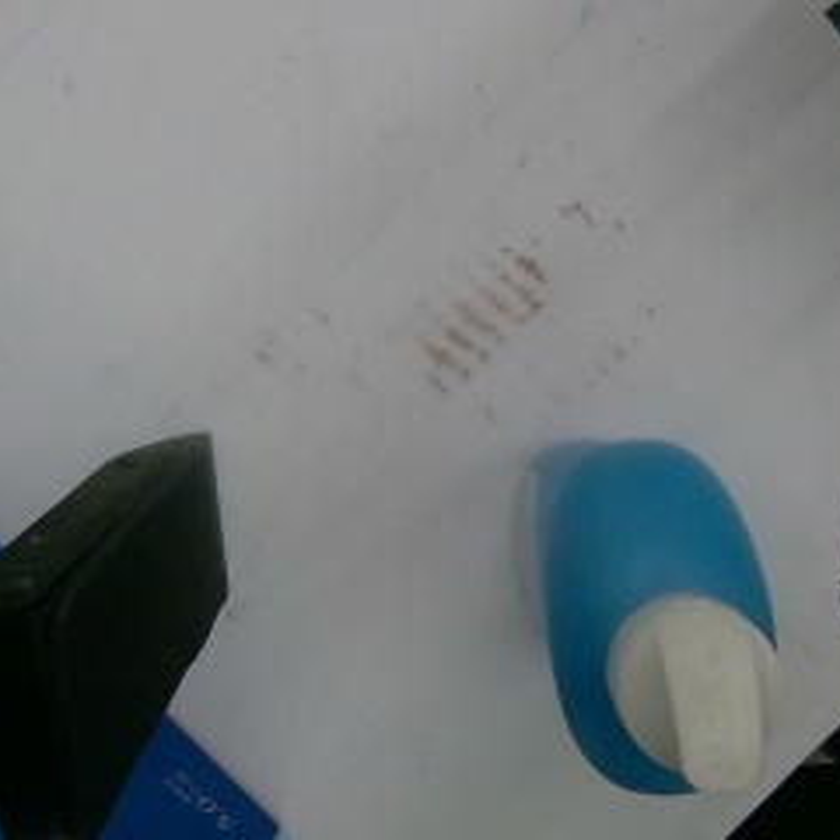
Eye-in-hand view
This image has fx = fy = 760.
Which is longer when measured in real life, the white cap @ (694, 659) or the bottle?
The bottle.
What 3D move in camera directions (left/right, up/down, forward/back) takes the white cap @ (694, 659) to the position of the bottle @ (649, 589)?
Left by 0.4 cm, up by 0.9 cm, forward by 1.9 cm.
